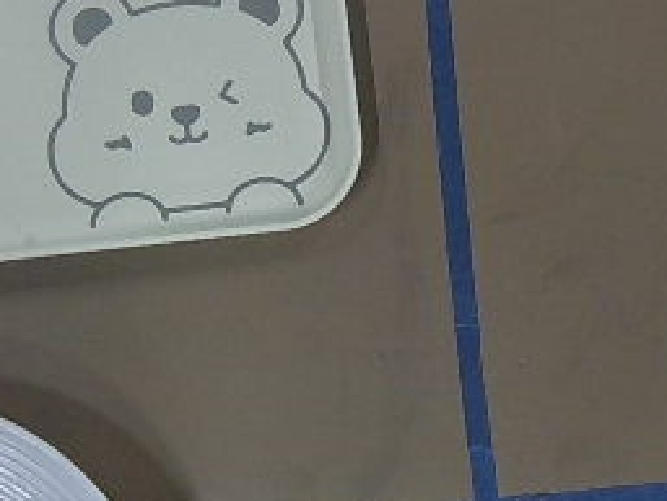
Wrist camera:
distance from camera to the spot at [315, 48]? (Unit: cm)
50.5
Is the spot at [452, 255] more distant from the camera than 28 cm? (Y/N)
Y
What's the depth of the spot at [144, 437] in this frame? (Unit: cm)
50.0
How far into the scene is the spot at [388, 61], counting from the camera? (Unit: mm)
505
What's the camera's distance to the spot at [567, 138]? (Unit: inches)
19.6
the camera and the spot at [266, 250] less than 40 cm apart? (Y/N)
N
